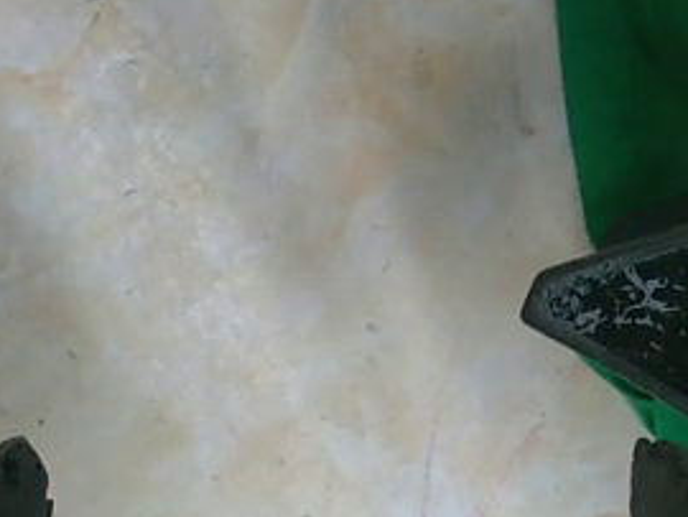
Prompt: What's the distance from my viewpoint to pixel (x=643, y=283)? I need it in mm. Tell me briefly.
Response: The depth of pixel (x=643, y=283) is 198 mm.

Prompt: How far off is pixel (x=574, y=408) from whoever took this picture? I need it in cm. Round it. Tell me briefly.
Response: Seen from the camera, pixel (x=574, y=408) lies at a depth of 31 cm.

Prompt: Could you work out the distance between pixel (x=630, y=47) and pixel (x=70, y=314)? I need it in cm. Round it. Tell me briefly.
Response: The distance separating pixel (x=630, y=47) and pixel (x=70, y=314) is roughly 18 cm.

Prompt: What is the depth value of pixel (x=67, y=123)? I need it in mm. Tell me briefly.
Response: Seen from the camera, pixel (x=67, y=123) lies at a depth of 218 mm.

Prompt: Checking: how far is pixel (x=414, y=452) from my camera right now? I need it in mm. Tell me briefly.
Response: Measured from the camera, pixel (x=414, y=452) is 280 mm away.

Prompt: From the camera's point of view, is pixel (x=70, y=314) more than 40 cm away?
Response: No

